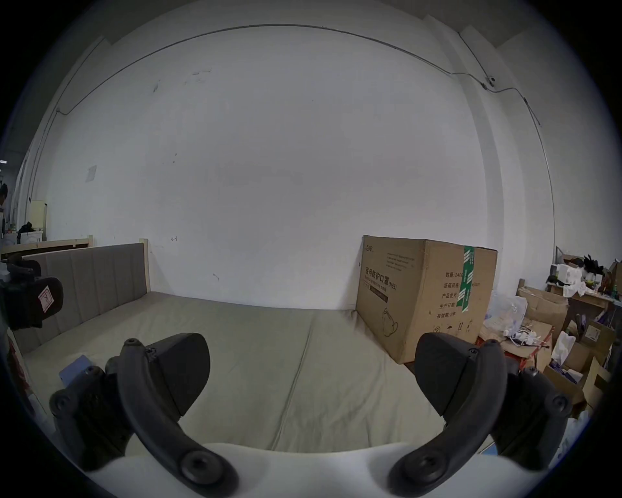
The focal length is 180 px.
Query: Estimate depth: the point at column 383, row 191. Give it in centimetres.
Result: 112.2
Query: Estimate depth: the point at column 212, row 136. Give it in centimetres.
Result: 98.8
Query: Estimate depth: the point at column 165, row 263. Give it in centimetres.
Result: 102.4
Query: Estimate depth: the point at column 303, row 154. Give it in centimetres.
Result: 105.8
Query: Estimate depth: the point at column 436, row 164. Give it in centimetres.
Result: 113.3
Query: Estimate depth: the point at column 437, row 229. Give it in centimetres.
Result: 118.1
